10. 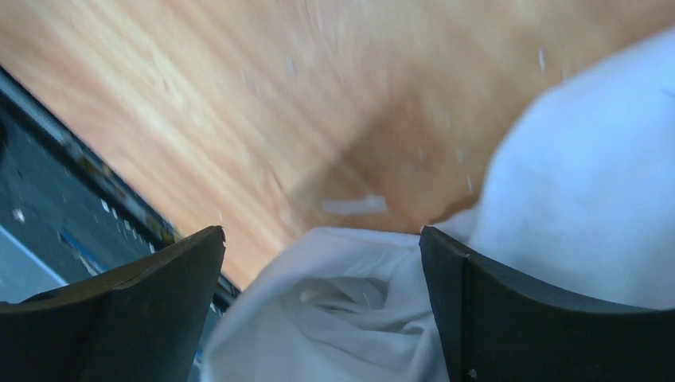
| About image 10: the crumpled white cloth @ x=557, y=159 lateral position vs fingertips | Right: 90 millimetres. |
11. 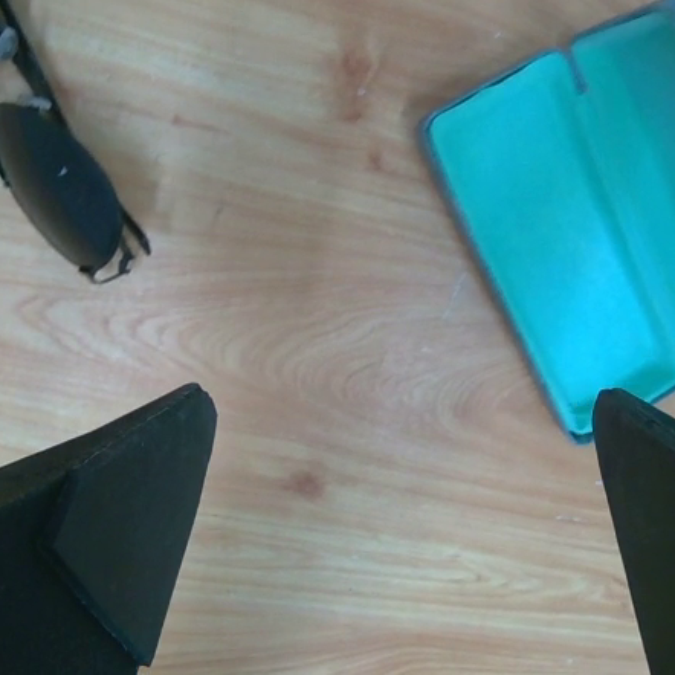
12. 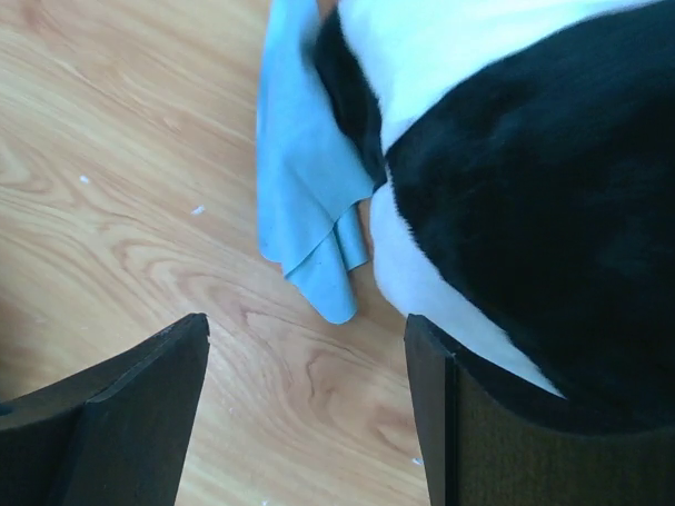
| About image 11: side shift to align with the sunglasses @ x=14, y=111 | Left: 126 millimetres. |
